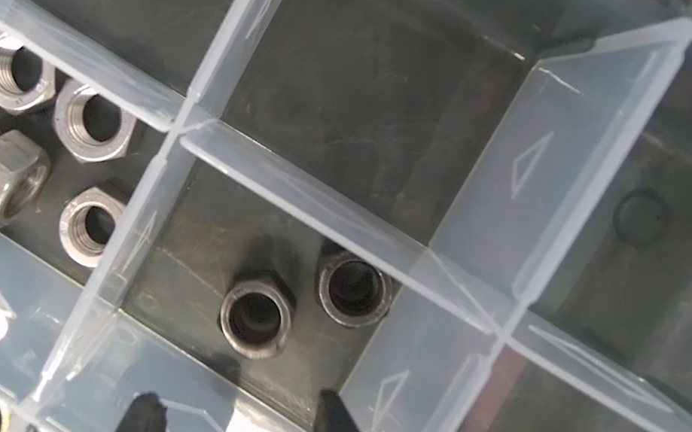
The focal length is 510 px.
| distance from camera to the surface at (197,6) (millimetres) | 140 |
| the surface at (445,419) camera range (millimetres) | 109 |
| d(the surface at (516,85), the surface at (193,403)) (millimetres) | 123 |
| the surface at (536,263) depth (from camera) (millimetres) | 107 |
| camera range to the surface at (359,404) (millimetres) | 149 |
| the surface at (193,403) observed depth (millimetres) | 139 |
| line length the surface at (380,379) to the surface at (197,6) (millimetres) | 110 |
